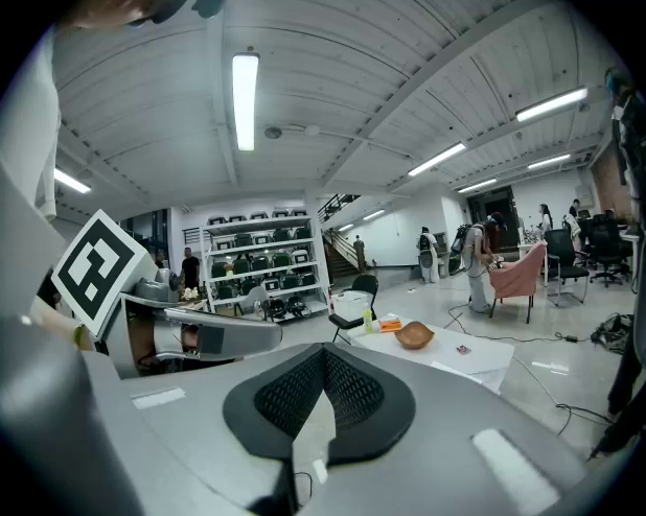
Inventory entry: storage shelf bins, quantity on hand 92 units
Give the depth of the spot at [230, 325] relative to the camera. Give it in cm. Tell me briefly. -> The spot at [230, 325] sits about 11 cm away.
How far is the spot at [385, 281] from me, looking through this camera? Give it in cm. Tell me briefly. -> 424 cm.
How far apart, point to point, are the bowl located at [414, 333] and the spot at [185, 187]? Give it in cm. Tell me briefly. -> Close to 414 cm.
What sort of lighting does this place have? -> Bright fluorescent ceiling lights
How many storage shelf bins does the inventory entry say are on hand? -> 92 units
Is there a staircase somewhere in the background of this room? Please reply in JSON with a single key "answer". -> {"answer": "yes"}
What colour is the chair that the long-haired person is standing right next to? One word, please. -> Pink
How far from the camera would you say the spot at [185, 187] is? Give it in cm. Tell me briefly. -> 244 cm from the camera.
